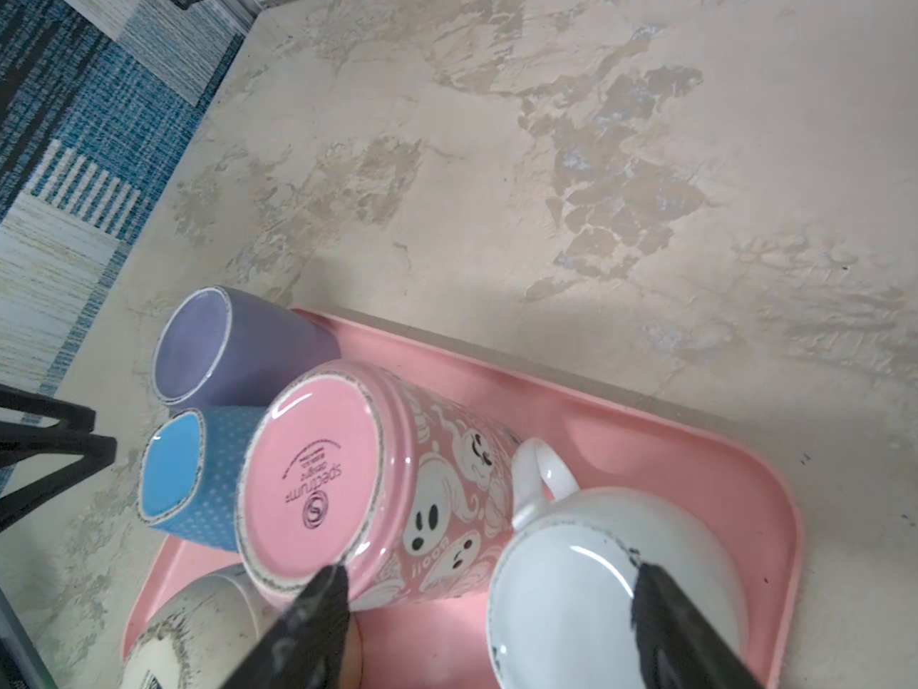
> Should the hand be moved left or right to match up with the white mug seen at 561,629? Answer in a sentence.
To bring the tool in line with the white mug seen at 561,629, nudge it right.
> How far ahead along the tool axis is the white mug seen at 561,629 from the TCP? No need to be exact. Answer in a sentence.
Depth-wise, along the approach, the white mug seen at 561,629 lies in front of the fingers by 2 centimeters.
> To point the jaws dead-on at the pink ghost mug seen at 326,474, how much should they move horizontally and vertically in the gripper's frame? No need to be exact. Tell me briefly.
Move 6 centimeters left and 4 centimeters down.
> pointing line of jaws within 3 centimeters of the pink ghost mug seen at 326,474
nope
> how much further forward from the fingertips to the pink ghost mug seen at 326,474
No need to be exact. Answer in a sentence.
In the gripper's forward direction, the gap from the tips to the pink ghost mug seen at 326,474 measures 7 centimeters.
